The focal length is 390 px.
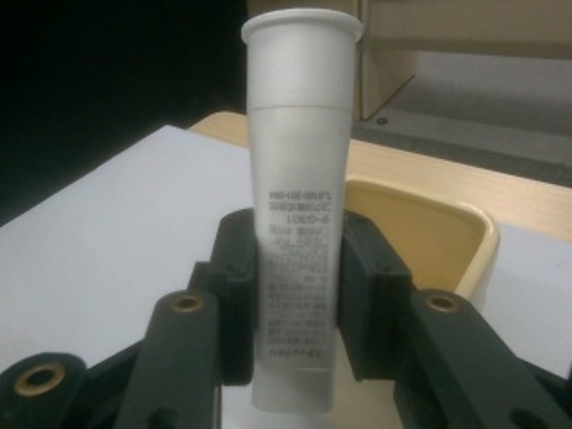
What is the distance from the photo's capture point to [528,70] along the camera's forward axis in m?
2.07

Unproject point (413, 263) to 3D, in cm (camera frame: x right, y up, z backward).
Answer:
(6.7, -2.6, -21.1)

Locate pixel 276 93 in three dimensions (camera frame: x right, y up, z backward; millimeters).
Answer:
(-2, 26, -84)

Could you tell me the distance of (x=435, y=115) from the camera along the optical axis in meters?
1.85

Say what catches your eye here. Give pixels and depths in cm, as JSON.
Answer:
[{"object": "cream cup", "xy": [440, 229], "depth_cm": 18.9}, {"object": "white tube", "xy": [297, 195], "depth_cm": 8.7}]

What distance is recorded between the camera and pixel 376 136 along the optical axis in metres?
1.77

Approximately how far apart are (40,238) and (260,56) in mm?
384

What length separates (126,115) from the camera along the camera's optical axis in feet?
3.02

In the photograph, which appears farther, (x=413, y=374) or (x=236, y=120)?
(x=236, y=120)

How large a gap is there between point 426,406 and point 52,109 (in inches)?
35.47

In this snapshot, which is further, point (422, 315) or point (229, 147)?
point (229, 147)

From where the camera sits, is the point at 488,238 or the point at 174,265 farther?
the point at 174,265

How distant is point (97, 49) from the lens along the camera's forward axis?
0.82m

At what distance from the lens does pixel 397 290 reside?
0.07m

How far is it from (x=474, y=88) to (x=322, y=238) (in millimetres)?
2221

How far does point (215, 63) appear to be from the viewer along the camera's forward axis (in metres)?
1.14

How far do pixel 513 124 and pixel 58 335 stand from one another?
1.89 meters

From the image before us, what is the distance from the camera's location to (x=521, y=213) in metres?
0.35
